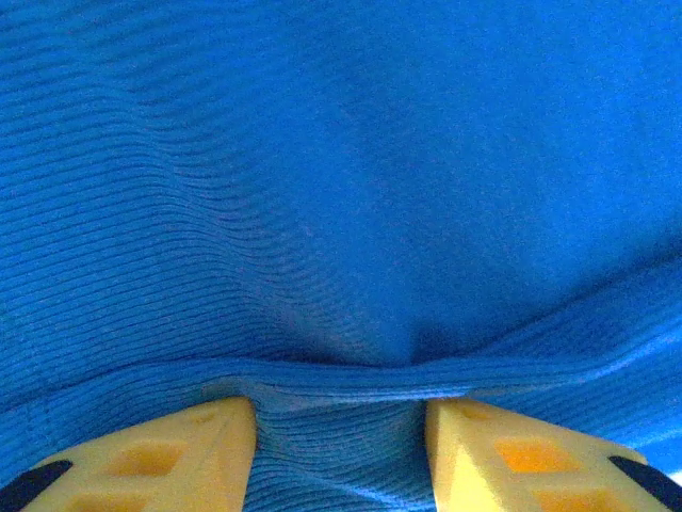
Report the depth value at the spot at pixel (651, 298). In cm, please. 8.4 centimeters
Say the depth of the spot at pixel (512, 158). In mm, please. 73 millimeters
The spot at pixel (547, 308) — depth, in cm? 9.0 centimeters
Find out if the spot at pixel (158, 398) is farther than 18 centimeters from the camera nope
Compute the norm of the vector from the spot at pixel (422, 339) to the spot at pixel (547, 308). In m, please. 0.029 meters
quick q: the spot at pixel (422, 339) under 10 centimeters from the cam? yep
